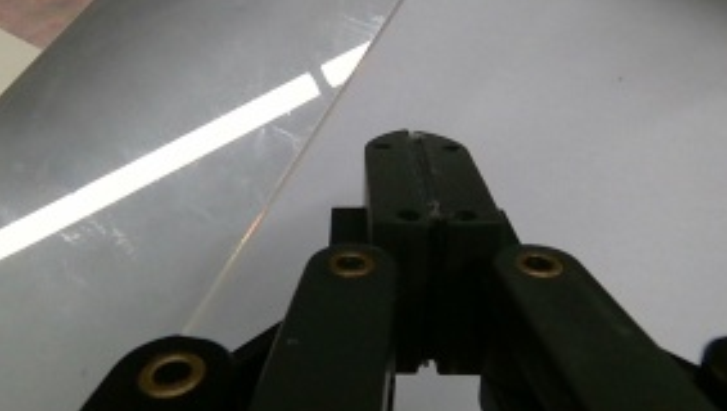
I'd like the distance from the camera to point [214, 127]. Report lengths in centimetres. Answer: Point [214, 127] is at a depth of 16.4 centimetres.
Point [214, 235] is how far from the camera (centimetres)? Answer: Seen from the camera, point [214, 235] lies at a depth of 14.6 centimetres.
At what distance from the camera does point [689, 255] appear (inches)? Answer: The z-distance from the camera to point [689, 255] is 6.5 inches.
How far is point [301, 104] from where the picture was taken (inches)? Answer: Looking through the camera, point [301, 104] is about 6.8 inches away.
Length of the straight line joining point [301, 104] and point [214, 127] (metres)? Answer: The direct distance between point [301, 104] and point [214, 127] works out to 0.027 metres.
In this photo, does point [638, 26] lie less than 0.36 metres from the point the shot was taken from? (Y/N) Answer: Y.
